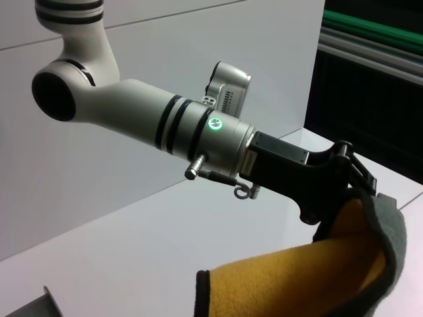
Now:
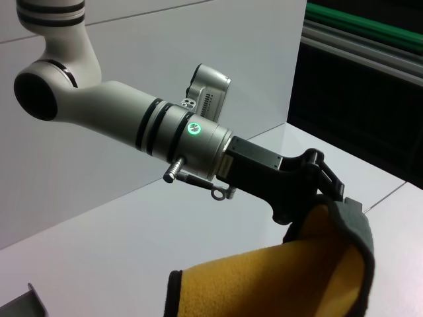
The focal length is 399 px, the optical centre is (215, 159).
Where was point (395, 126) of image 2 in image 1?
[414, 132]
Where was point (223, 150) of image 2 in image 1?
[246, 145]
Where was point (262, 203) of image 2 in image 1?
[279, 208]
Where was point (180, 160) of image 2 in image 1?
[202, 156]
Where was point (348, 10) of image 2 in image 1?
[365, 16]
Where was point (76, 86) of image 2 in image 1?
[94, 84]
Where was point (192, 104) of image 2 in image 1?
[211, 101]
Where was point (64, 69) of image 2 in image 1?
[82, 69]
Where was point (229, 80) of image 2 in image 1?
[249, 77]
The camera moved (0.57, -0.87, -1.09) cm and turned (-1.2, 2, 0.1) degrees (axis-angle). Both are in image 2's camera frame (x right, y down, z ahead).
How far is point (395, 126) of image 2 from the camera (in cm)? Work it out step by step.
Match in image 1: (414, 132)
Lens distortion: small
Without the rotation = (414, 132) rotated by (1.2, -2, -0.1) degrees = (397, 124)
Shift in x = 397 - 395 = 2 px, too small to triangulate
Estimated depth ~ 218.8 cm
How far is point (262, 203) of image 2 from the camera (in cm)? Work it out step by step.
Match in image 1: (279, 208)
Lens distortion: small
Without the rotation = (279, 208) rotated by (1.2, -2, -0.1) degrees = (265, 199)
Shift in y = 199 - 203 = -4 px, too small to triangulate
Estimated depth ~ 88.5 cm
